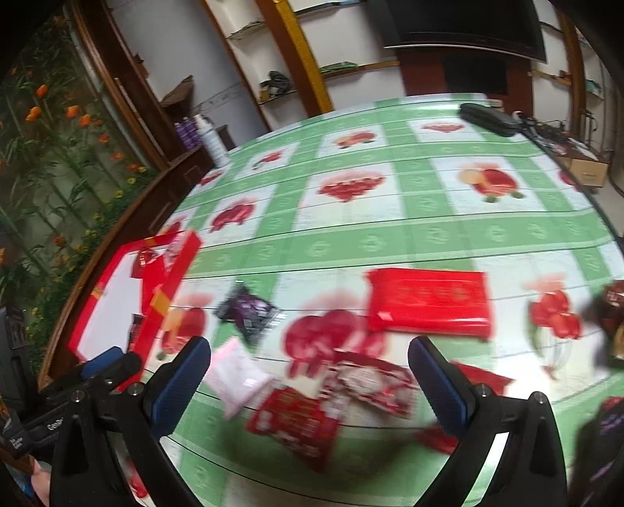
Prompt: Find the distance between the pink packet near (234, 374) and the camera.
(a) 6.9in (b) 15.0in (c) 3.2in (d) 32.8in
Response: (a)

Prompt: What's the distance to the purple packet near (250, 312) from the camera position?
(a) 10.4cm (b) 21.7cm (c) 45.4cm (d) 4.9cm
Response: (b)

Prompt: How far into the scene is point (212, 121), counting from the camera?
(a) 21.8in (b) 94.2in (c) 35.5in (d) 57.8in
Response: (d)

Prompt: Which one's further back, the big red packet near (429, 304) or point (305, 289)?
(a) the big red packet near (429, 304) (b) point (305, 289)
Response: (b)

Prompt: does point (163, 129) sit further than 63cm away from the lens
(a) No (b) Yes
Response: (b)

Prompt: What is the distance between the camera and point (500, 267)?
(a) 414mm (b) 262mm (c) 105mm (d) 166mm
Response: (d)

